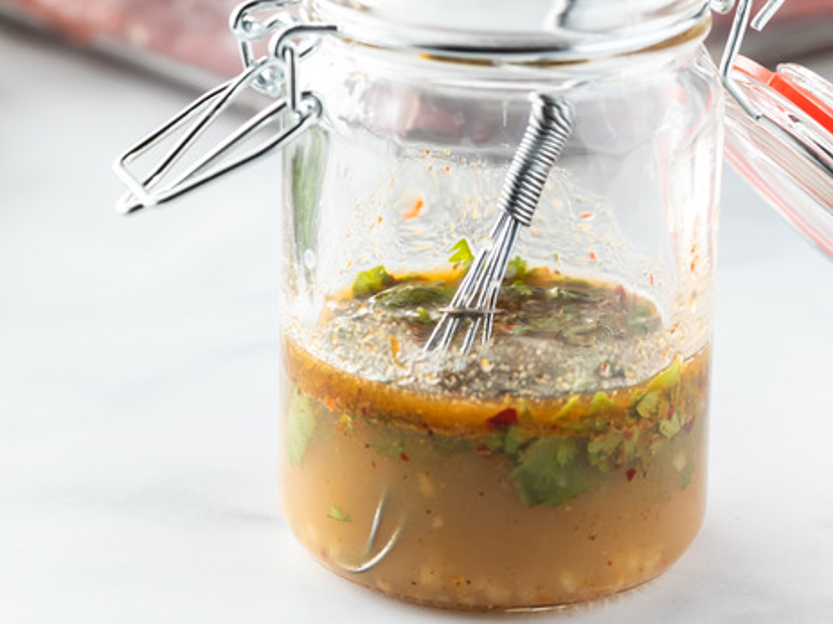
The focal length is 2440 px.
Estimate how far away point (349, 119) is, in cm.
38.9
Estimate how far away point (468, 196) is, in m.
0.41
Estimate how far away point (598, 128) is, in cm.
38.3
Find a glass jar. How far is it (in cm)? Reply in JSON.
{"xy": [533, 205], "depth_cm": 37.9}
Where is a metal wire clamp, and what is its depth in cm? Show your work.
Location: (218, 101)
Edge pixels: (128, 213), (315, 26)
Size in the image = sqrt((315 - 128)^2 + (213 - 26)^2) = 264 px
Physical size: about 4.2 cm
Distance from the camera = focal length * physical size / size in the image = 2440 * 4.2 / 264 = 38.8 cm
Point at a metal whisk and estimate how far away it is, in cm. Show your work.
Location: (506, 223)
Edge pixels: (441, 347), (562, 99)
Size in the image = sqrt((562 - 441)^2 + (347 - 99)^2) = 276 px
Physical size: about 4.3 cm
Distance from the camera = focal length * physical size / size in the image = 2440 * 4.3 / 276 = 38.0 cm
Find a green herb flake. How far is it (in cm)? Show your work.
Location: (553, 472)
Edge pixels: (511, 477), (598, 470)
Size in the image = sqrt((598 - 511)^2 + (477 - 470)^2) = 87 px
Physical size: about 1.3 cm
Distance from the camera = focal length * physical size / size in the image = 2440 * 1.3 / 87 = 36.5 cm
